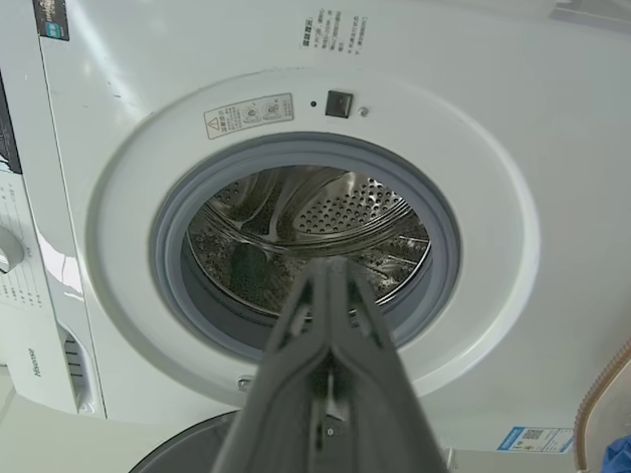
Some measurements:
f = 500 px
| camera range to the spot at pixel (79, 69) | 40.3cm |
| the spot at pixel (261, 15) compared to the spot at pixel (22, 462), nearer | the spot at pixel (261, 15) |
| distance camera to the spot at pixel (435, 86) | 41.1cm |
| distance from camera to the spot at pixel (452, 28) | 38.4cm |
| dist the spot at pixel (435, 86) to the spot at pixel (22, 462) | 143.1cm |
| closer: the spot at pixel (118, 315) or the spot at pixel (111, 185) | the spot at pixel (111, 185) |
